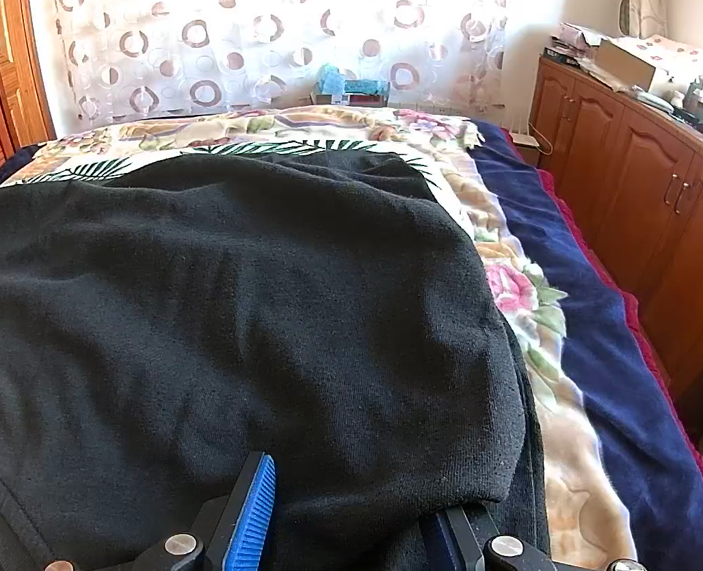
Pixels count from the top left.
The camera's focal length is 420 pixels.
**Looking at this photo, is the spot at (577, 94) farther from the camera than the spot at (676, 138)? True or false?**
True

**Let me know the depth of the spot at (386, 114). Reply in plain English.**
Its depth is about 4.3 feet.

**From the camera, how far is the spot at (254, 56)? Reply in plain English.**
I'd estimate 5.8 feet.

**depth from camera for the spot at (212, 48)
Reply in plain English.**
5.6 feet, roughly.

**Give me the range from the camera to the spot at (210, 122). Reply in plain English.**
Maybe 4.2 feet.

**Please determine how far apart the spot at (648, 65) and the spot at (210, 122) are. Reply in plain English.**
Looks like 4.8 feet.

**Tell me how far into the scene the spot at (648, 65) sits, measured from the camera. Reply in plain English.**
About 3.5 feet.

